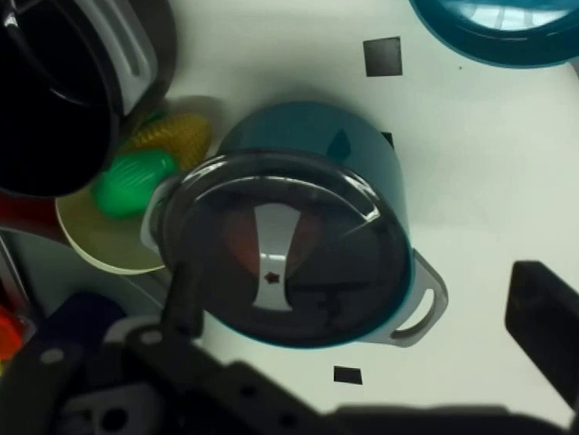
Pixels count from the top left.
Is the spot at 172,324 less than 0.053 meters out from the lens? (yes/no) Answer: No
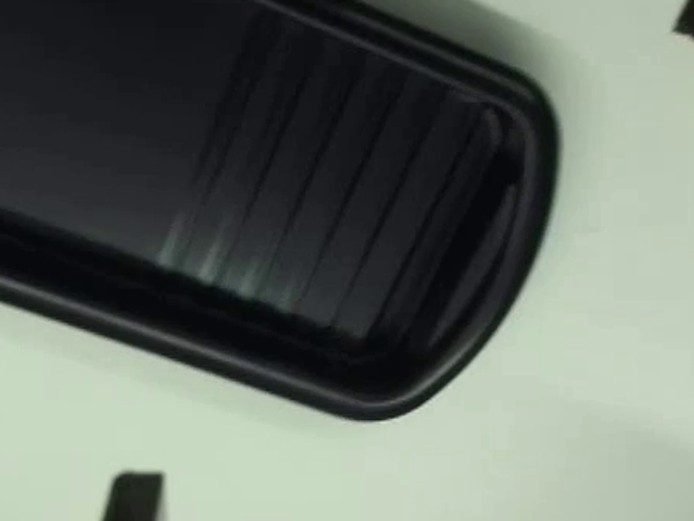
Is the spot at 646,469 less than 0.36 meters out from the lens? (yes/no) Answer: No
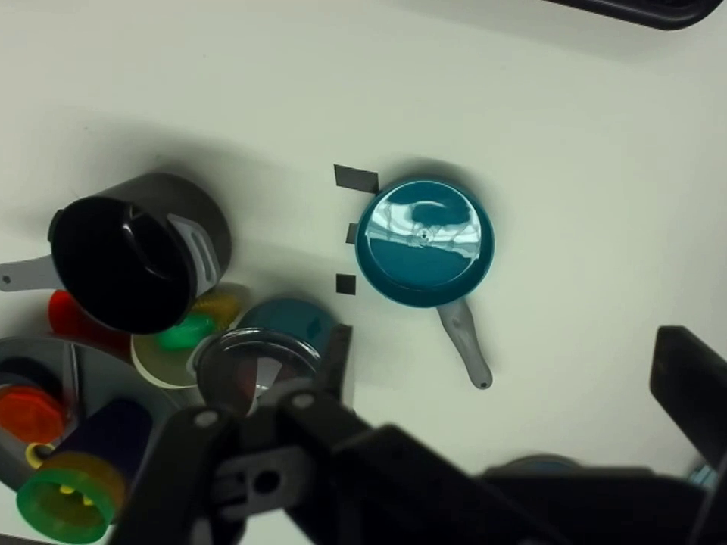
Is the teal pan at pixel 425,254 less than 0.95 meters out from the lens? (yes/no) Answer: Yes
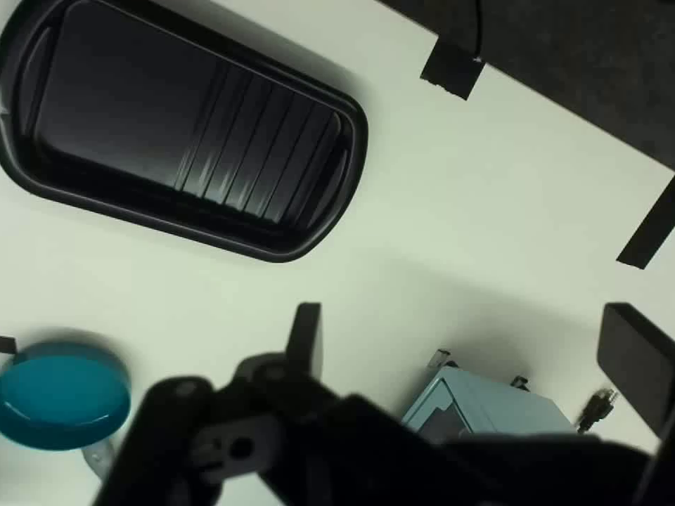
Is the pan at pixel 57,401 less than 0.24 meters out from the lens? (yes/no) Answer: No
